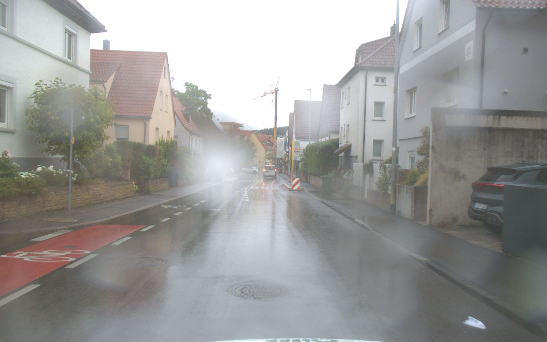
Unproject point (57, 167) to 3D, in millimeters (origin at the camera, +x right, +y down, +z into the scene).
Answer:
(-8649, -42, 18063)

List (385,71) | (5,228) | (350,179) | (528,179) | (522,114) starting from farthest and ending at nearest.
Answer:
1. (385,71)
2. (350,179)
3. (522,114)
4. (5,228)
5. (528,179)

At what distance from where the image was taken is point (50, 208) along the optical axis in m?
13.0

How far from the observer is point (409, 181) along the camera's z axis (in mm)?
14132

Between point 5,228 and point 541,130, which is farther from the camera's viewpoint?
point 541,130

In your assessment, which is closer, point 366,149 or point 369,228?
point 369,228

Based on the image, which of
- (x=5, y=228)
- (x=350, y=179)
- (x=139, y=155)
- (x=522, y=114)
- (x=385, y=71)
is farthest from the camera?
(x=385, y=71)

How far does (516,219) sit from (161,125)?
30118 millimetres

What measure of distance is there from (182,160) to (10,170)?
23176 mm

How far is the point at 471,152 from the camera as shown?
1157cm

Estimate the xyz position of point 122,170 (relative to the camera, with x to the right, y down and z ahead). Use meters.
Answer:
(-7.69, 0.08, 22.76)

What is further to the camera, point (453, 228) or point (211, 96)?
point (211, 96)

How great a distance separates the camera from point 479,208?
996cm

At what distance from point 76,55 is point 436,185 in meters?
15.8

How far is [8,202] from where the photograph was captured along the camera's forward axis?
35.8ft

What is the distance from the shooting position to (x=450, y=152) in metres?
11.6

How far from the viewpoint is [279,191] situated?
3183cm

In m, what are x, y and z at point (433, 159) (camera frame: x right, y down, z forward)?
(3.92, -0.22, 11.59)

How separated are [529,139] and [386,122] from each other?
66.9 ft

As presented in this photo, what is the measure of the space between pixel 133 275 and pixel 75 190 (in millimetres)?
9602

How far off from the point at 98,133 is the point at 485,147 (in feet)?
41.9

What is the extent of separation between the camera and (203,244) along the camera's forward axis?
9.08m

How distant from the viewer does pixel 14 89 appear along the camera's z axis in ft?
49.0
